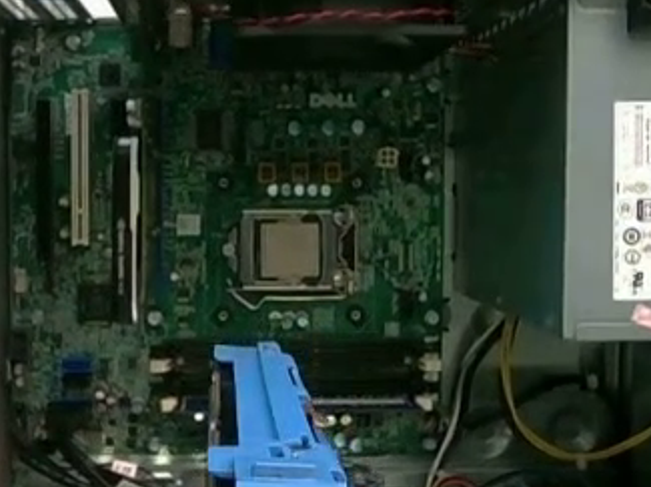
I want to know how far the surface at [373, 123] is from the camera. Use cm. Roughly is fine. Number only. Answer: 45
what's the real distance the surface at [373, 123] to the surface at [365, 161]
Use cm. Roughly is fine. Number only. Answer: 2
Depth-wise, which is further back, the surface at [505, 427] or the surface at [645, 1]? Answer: surface at [505, 427]
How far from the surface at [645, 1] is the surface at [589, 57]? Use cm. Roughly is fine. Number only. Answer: 3
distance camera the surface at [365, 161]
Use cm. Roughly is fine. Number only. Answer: 45
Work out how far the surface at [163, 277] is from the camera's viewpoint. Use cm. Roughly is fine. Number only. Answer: 44
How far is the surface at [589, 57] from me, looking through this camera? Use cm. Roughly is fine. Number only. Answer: 32
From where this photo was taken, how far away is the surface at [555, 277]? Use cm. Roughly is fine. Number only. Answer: 33
